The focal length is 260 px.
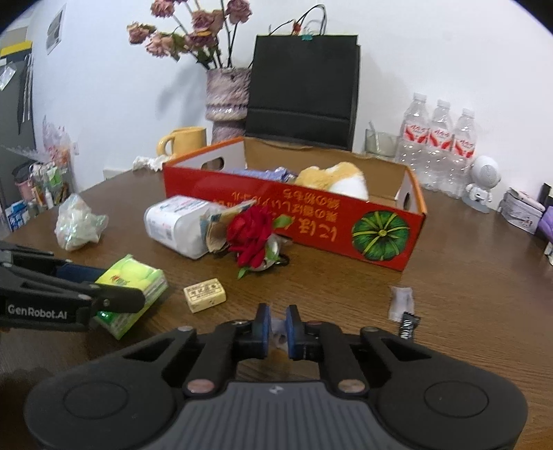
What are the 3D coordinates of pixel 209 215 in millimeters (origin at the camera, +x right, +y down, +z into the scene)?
(-64, -32, 237)

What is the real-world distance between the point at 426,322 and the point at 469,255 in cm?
19.0

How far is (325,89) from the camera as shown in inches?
18.83

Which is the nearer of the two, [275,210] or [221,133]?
[275,210]

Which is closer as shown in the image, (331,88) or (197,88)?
(331,88)

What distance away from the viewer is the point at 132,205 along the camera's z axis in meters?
0.377

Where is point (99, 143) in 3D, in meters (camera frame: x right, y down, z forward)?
(-0.965, -0.571, 1.060)

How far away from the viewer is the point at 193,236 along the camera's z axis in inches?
9.77

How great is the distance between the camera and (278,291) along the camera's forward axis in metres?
0.233

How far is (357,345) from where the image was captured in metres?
0.085

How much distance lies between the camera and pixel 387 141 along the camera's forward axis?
551 millimetres

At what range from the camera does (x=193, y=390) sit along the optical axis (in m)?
0.053

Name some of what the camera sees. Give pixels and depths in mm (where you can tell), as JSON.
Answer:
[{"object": "small pale wrapper scrap", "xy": [278, 338]}, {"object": "dark sachet", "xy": [408, 325], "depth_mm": 191}, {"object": "tissue pack", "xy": [135, 277], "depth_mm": 188}, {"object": "clear wrapper", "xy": [401, 303]}]

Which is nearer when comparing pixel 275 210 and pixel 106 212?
pixel 275 210

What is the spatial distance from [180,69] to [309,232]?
832 mm

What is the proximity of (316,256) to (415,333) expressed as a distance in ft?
0.440

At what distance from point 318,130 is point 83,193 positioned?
54.5 cm

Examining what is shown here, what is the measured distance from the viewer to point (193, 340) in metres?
0.083
